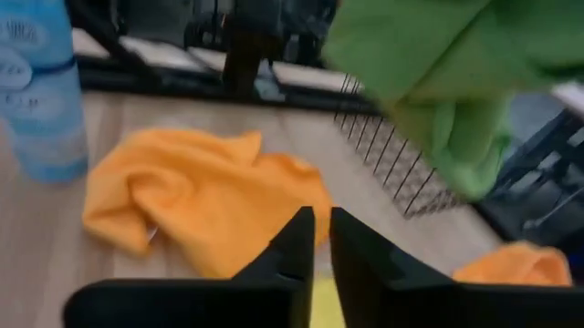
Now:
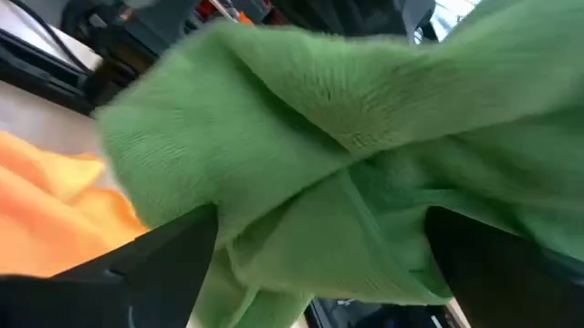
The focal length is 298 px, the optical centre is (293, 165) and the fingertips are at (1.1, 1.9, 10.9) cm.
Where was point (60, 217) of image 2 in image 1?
[251, 176]
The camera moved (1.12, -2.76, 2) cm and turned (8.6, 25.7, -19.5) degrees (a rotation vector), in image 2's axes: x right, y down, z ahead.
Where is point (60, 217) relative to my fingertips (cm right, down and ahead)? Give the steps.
Match in image 1: (251, 176)
Lens distortion: small
Without the rotation = (251, 176) rotated by (-8.6, -25.7, 19.5) degrees = (85, 184)
Disparity in y = 184 − 217 = -33 px
Pixels from centre = 184 − 165 = 19 px
Depth = (focal length × move down − pixels from centre × move ahead) / disparity = (298 × (-2.76) − 19 × 2) / (-33) = (-822.48 − 38) / (-33) = -860.48 / (-33) = 26.1 cm
Right of the camera ≈ -20.7 cm
Down from the camera ≈ 4.6 cm
Offset = (right, down, depth) − fingertips = (-20.7, 4.6, 26.1) − (1.1, 1.9, 10.9) = (-21.8, 2.7, 15.2) cm
Is that point where the fingertips would close? no
